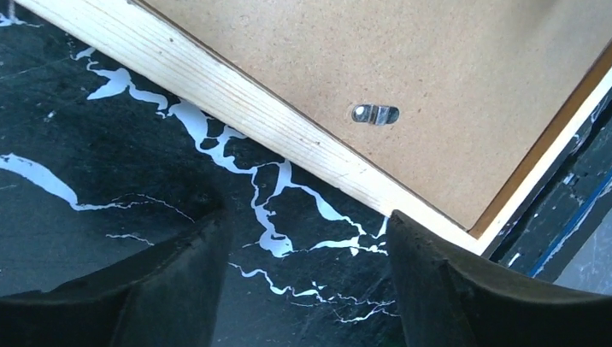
the spot at (x=252, y=14) depth from viewpoint (inches)	4
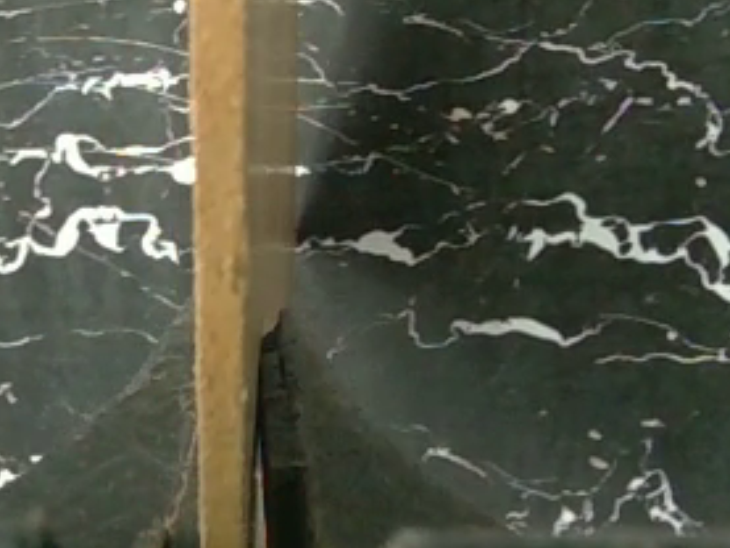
the spot at (x=343, y=6) depth from viewpoint (inches)	20
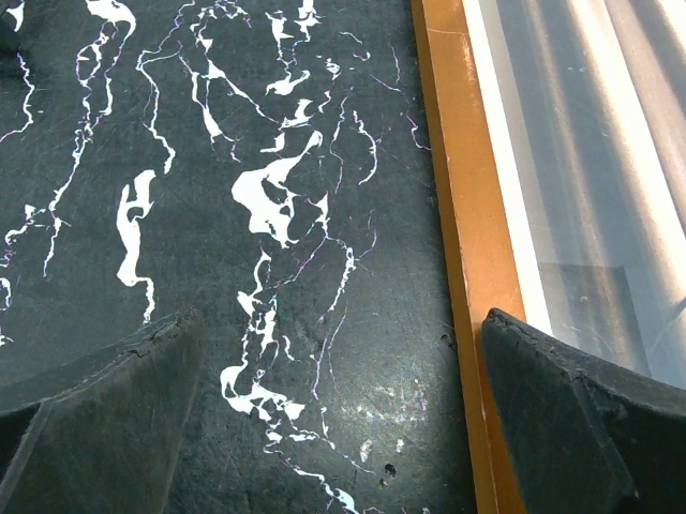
the spot at (x=404, y=177) depth from viewpoint (inches)	8
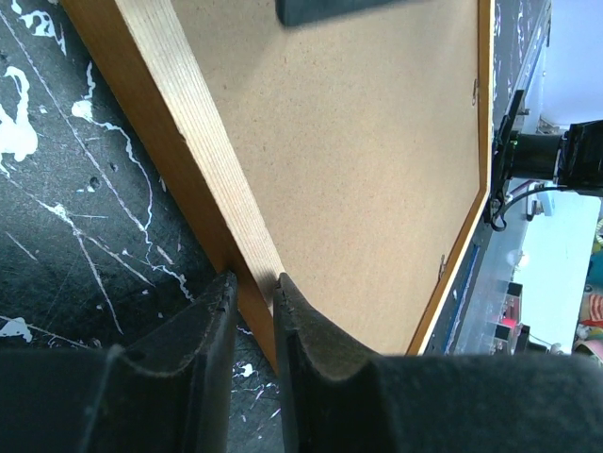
the spot at (x=201, y=358) depth from viewpoint (inches)	3
